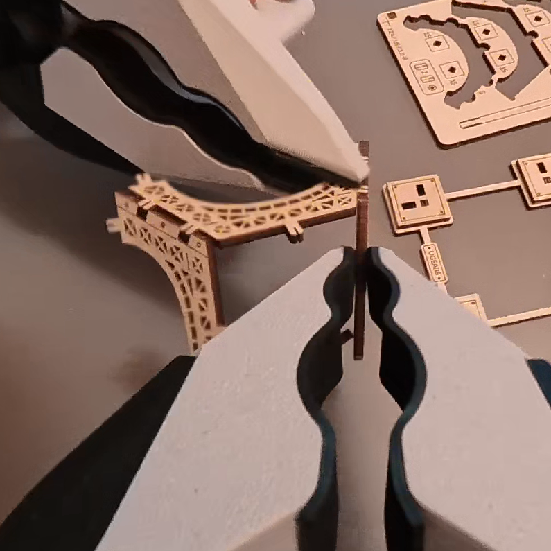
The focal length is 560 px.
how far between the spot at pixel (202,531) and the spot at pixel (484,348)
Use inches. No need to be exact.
Approximately 2 in
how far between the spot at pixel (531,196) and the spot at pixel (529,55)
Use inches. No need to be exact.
Approximately 3 in
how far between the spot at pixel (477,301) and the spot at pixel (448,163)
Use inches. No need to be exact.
Approximately 3 in
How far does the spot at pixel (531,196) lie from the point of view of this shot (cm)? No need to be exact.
Approximately 22 cm
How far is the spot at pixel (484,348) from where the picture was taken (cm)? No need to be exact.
Approximately 9 cm
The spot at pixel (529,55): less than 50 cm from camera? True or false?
True
